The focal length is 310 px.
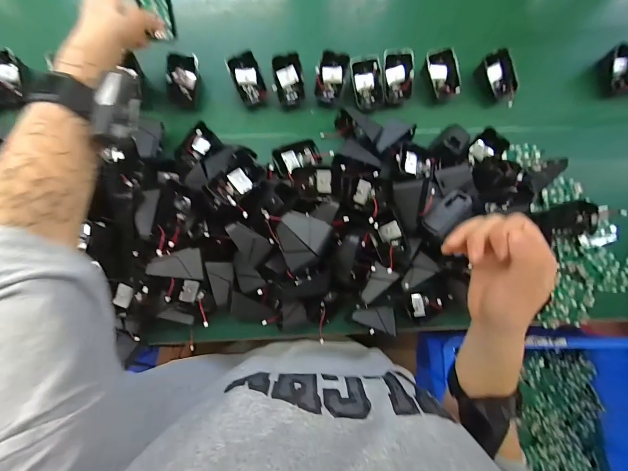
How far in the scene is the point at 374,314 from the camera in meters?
0.41

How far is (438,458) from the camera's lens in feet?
0.76

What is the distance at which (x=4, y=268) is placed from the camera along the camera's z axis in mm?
207

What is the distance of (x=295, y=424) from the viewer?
0.24m

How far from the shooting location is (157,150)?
0.43 metres

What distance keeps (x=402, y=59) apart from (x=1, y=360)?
54.6 centimetres

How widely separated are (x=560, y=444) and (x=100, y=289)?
873 mm

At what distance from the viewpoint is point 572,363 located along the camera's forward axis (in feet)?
2.24

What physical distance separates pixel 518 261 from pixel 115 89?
1.295ft

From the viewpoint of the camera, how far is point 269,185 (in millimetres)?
377

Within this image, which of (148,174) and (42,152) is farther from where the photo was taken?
(148,174)

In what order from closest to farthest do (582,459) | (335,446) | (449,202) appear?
(335,446)
(449,202)
(582,459)

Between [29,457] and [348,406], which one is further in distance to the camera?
[348,406]

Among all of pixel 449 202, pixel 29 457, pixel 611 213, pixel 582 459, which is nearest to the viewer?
pixel 29 457

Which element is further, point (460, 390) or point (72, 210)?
point (460, 390)

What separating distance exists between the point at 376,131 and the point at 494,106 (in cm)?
21.7

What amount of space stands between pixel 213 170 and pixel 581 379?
2.819 ft

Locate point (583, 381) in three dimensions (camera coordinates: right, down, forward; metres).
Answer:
(0.579, 0.315, 0.679)

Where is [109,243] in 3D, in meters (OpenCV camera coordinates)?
(-0.262, 0.011, 0.384)

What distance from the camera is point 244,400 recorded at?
253mm

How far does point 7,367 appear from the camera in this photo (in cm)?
17.3

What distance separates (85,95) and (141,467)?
316 millimetres

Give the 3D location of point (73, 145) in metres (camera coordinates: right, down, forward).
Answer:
(-0.215, -0.081, 0.270)
